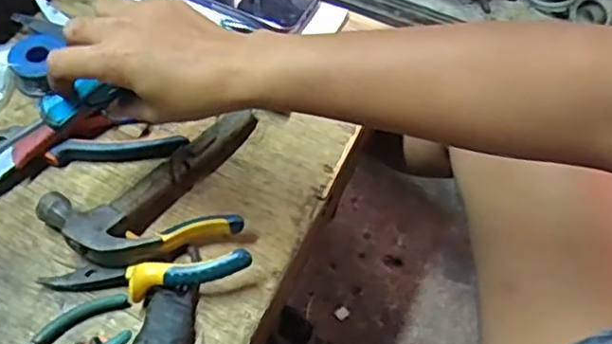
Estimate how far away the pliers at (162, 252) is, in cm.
48.2
